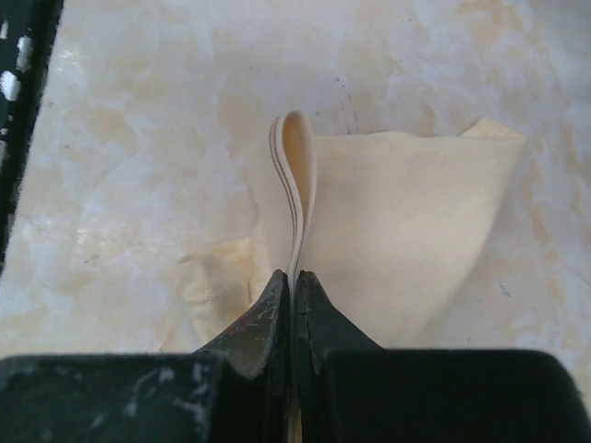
Which sits in front relative to the camera, point x=162, y=113 or point x=569, y=339?
Point x=162, y=113

Point x=61, y=186 and point x=386, y=101: which one is nearer to the camera?
Point x=61, y=186

Judging from the image, how far is point x=61, y=186 from point x=196, y=257?
About 6.2 centimetres

